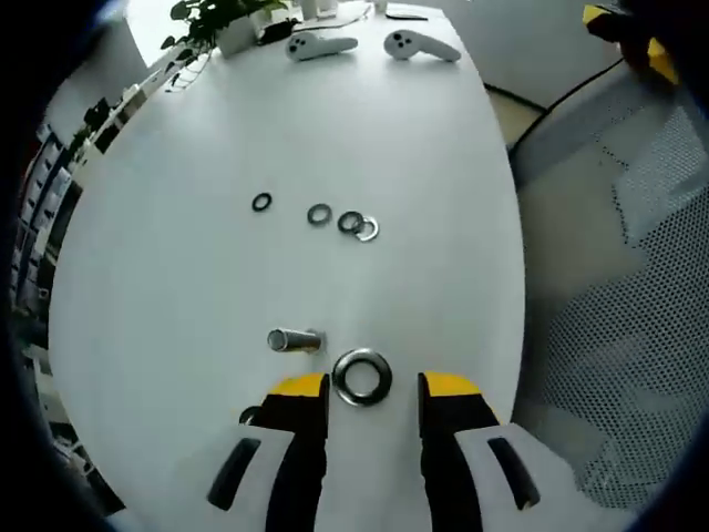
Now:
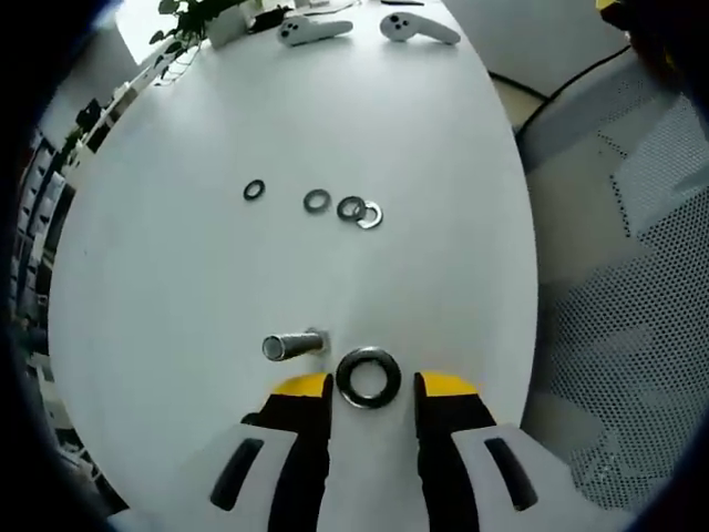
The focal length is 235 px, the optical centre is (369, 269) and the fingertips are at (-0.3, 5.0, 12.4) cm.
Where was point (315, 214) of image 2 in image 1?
[317, 227]
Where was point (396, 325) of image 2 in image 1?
[389, 330]
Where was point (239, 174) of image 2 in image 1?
[248, 185]
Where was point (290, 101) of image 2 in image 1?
[297, 115]
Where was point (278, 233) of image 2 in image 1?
[283, 243]
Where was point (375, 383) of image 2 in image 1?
[368, 384]
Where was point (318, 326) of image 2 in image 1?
[317, 327]
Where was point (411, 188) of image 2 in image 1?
[408, 204]
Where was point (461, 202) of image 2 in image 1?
[454, 217]
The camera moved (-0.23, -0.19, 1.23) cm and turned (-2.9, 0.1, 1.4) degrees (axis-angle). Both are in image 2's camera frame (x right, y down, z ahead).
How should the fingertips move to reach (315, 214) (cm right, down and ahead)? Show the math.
Same point in image 1: (317, 227)
Lens distortion: small
Without the rotation = (317, 227) rotated by (2.9, -0.1, -1.4) degrees = (315, 216)
Parallax in y = 216 - 214 = 2 px, too small to triangulate
Depth ≈ 15.2 cm
Right of the camera ≈ -3.7 cm
Down from the camera ≈ -3.7 cm
From the fingertips = (right, down, depth) - fingertips = (-3.7, -3.7, 15.2) - (-0.3, 5.0, 12.4) = (-3.4, -8.7, 2.8) cm
Between the fingers? no
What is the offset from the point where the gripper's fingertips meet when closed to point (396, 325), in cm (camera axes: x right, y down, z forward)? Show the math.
Same point in image 1: (389, 330)
Lens distortion: small
Without the rotation = (389, 330) rotated by (2.9, -0.1, -1.4) degrees = (390, 317)
Parallax in y = 317 - 325 = -8 px, too small to triangulate
Depth ≈ 13.2 cm
Right of the camera = (x - centre x) * depth / focal length = (396 - 369) * 13.2 / 235 = 1.5 cm
Down from the camera = (y - centre y) * depth / focal length = (325 - 269) * 13.2 / 235 = 3.1 cm
From the fingertips = (right, down, depth) - fingertips = (1.5, 3.1, 13.2) - (-0.3, 5.0, 12.4) = (1.8, -1.9, 0.8) cm
Between the fingers? no
